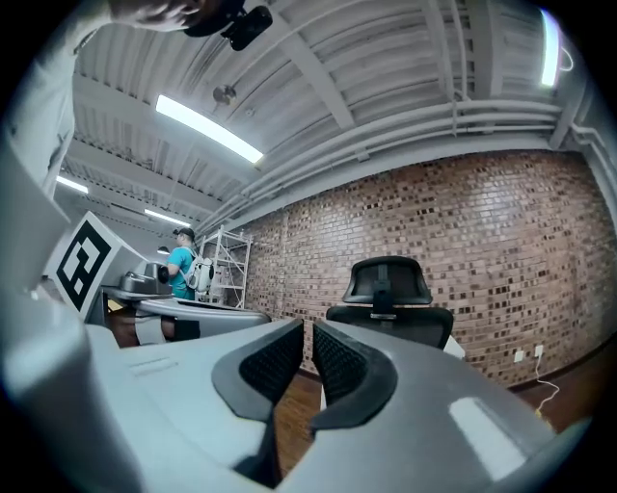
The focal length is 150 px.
Now determine: pixel (239, 176) or the chair at pixel (390, 301), which is farther from the camera?
Pixel (239, 176).
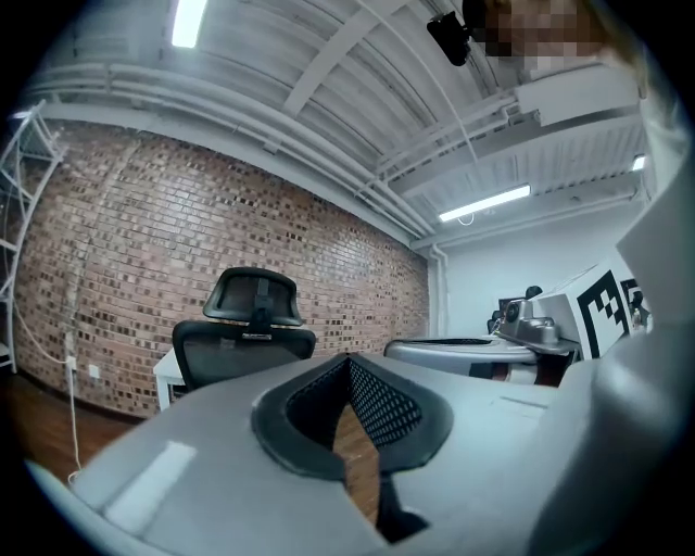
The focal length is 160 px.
Now determine: the chair at pixel (244, 338) or pixel (232, 199), which is farther from the camera?
Pixel (232, 199).
